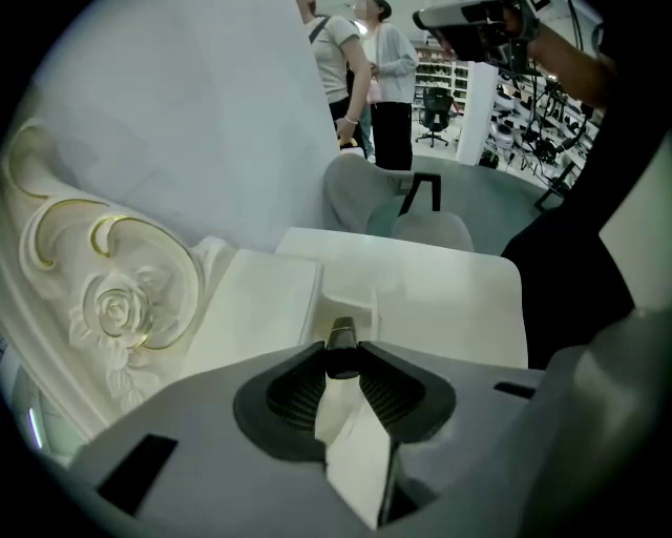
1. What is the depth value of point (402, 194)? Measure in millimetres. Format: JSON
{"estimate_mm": 639}
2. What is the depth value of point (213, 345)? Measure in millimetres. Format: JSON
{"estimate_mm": 134}
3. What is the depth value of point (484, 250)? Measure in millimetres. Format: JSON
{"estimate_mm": 1127}
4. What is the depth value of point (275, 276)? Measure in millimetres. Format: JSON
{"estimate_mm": 163}
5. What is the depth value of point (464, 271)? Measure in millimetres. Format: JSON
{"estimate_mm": 213}
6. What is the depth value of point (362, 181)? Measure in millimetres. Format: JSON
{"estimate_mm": 531}
